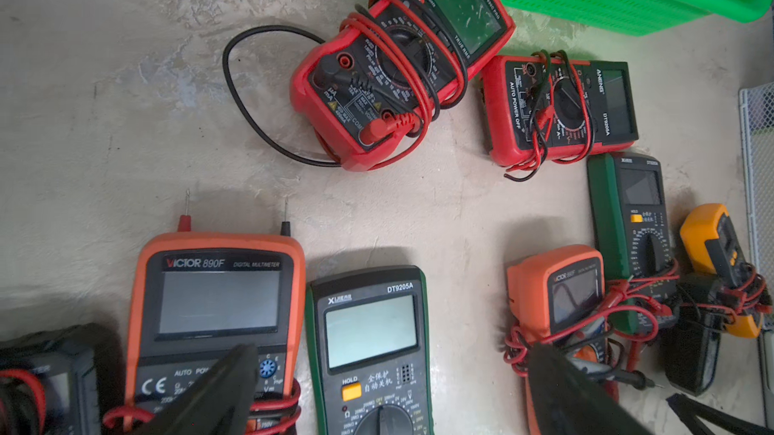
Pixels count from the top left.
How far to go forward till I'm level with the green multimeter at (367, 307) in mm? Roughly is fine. 77 mm
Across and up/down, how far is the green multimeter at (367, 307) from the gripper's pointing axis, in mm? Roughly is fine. 19 mm to the left and 60 mm down
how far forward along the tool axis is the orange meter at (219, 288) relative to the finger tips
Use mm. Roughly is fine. 50 mm
